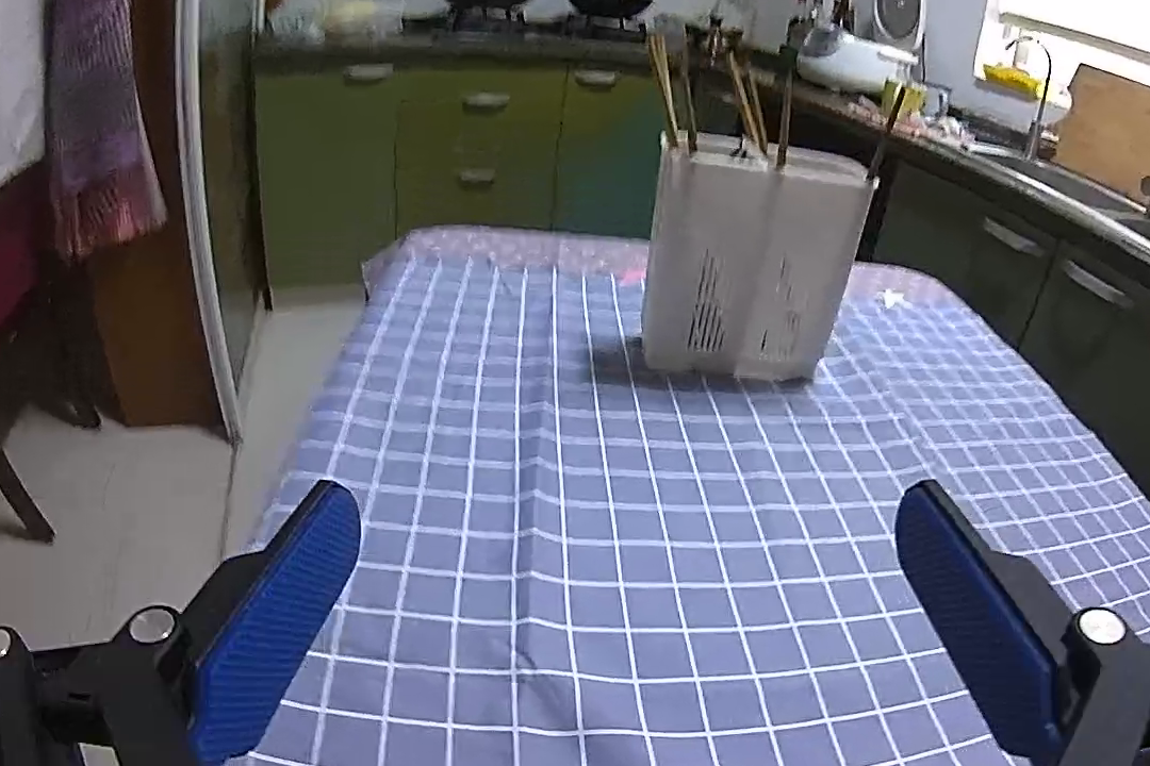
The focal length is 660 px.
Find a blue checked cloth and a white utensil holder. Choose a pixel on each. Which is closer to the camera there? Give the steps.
Blue checked cloth: at (628, 660), depth ~ 25.8 cm
White utensil holder: at (752, 247), depth ~ 43.0 cm
Compare the depths: 25.8 < 43.0
Closer: blue checked cloth
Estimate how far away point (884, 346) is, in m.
0.554
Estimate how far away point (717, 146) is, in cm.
45.7
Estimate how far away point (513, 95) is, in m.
1.767
